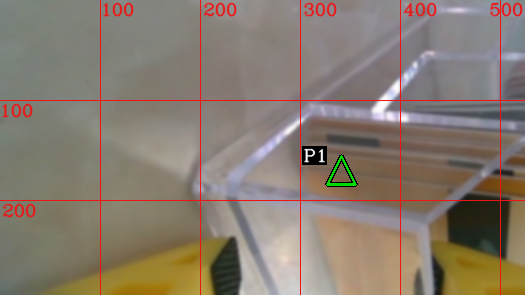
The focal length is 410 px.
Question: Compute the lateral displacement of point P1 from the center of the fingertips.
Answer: right by 0.3 cm

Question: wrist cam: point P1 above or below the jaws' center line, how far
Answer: up by 2.0 cm

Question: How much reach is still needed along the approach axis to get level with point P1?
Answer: 0.7 cm

